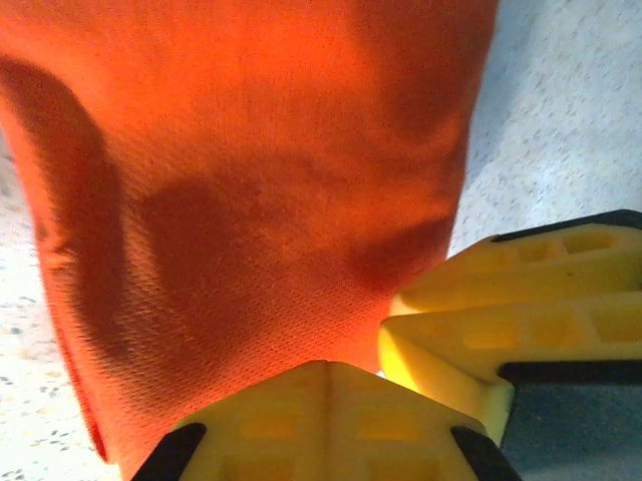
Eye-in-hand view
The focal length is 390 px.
<question>pixel (409, 382) or pixel (35, 457) nearer to camera</question>
<answer>Pixel (409, 382).</answer>
<question>pixel (197, 264) or pixel (67, 36) nearer to camera</question>
<answer>Pixel (67, 36).</answer>
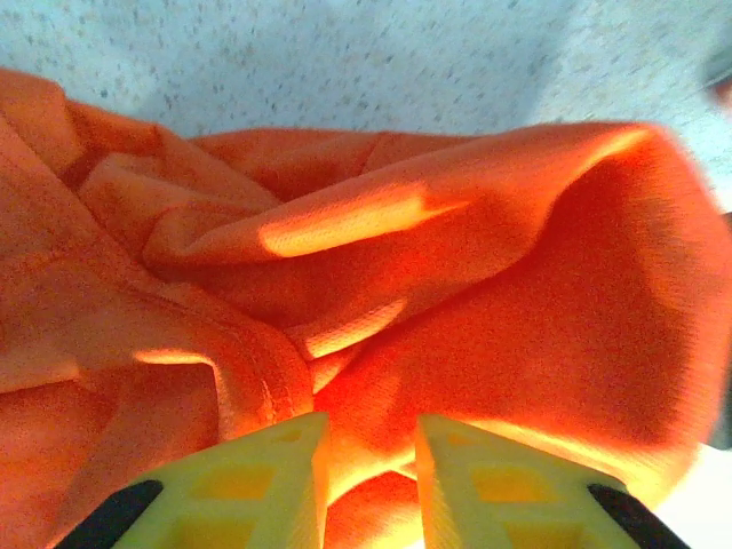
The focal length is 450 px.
<question>pixel (542, 500) or pixel (42, 366) nearer to camera</question>
<answer>Pixel (542, 500).</answer>
<question>pixel (60, 217) or pixel (658, 499) nearer to camera</question>
<answer>Pixel (658, 499).</answer>
